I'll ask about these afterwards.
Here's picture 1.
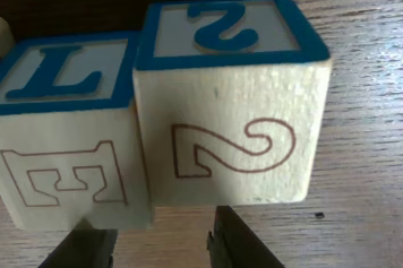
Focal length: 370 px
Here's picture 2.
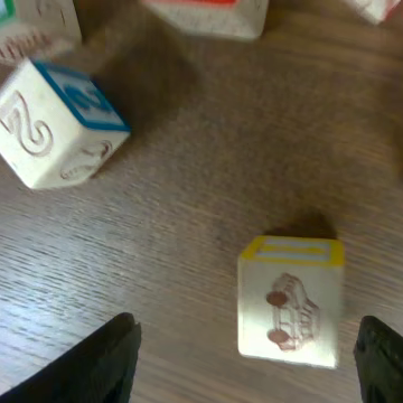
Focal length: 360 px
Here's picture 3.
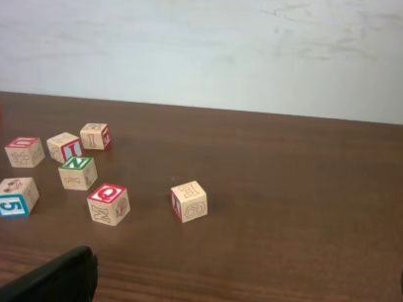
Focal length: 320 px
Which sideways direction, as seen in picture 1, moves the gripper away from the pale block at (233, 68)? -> Left.
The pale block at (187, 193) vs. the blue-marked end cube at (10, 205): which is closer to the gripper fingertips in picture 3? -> The pale block.
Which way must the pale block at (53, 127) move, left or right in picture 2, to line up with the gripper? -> Right.
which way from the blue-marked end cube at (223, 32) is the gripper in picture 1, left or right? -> Left.
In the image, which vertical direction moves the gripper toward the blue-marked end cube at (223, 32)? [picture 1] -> Up.
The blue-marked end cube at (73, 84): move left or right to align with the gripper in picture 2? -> Right.
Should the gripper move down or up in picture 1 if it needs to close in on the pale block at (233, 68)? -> Up.
